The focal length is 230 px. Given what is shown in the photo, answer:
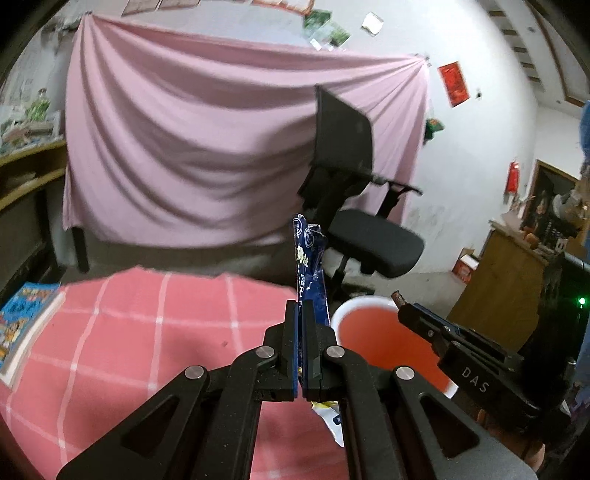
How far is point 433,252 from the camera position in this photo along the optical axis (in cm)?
168.2

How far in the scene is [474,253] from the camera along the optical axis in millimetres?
2005

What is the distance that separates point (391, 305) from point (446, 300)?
142.1cm

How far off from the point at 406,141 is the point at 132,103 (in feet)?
4.458

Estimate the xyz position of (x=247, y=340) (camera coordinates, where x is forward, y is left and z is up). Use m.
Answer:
(0.272, 0.063, -0.117)

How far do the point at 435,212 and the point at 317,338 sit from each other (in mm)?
1747

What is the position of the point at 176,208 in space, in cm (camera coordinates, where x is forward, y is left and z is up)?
(85.2, 50.7, 17.2)

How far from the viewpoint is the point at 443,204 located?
1.449 meters

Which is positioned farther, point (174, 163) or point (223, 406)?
point (174, 163)

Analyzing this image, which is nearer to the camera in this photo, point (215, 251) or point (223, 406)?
point (223, 406)

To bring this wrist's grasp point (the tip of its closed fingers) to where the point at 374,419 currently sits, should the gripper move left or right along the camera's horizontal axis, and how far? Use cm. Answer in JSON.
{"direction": "right", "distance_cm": 2.2}

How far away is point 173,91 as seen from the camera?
0.642 meters

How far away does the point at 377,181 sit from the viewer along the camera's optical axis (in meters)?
0.524

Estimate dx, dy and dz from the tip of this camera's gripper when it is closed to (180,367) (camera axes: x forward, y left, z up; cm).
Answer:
(7.3, 12.8, -9.6)

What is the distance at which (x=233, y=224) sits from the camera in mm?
990

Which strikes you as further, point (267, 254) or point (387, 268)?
point (267, 254)

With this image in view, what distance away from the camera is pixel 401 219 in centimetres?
118.3

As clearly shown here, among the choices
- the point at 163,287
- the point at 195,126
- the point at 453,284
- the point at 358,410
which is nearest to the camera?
the point at 358,410

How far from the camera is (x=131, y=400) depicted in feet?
0.461

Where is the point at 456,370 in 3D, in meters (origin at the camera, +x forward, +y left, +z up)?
(0.091, -0.091, -0.068)

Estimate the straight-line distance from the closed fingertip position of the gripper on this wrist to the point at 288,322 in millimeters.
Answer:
30

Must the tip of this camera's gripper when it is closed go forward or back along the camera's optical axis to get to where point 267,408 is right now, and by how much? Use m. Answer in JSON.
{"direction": "forward", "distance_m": 0.059}

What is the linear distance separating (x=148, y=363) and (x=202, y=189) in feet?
2.671

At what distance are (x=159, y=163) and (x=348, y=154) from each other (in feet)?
2.529

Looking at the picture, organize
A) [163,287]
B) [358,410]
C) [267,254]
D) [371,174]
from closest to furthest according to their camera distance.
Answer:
[358,410], [163,287], [371,174], [267,254]

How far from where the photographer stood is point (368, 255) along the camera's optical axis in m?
0.621

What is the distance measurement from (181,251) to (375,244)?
2.927ft
